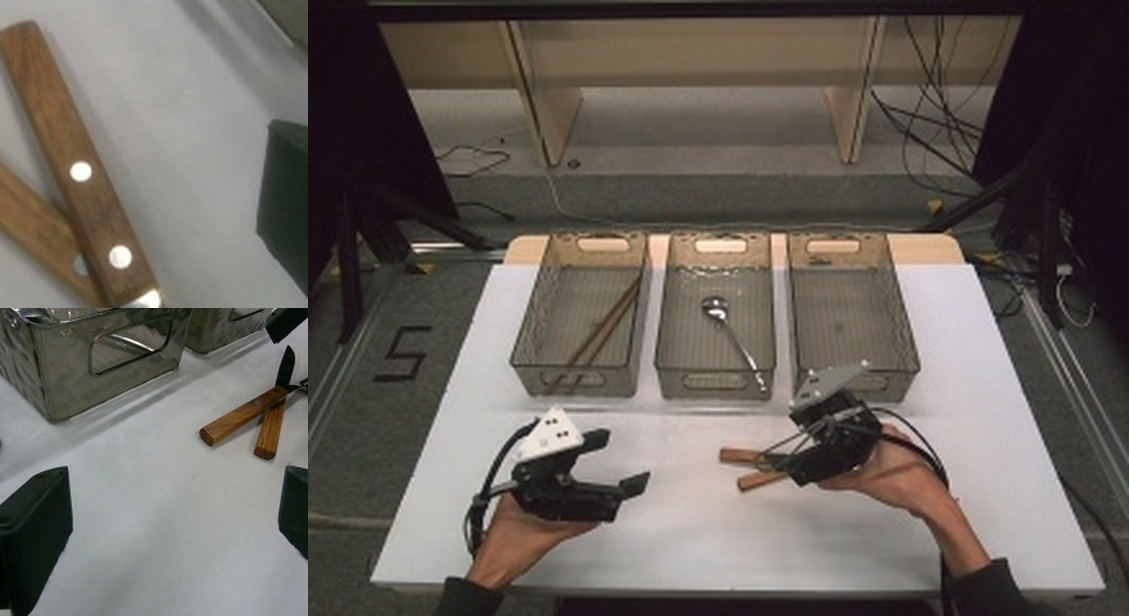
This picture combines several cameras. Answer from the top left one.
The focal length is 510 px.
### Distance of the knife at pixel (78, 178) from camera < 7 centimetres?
nope

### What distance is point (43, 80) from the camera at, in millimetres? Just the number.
157

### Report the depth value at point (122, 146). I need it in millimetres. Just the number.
167

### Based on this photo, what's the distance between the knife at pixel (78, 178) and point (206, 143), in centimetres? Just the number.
4.8

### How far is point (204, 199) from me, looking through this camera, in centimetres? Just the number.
16.5

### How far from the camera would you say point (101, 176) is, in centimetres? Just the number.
14.5

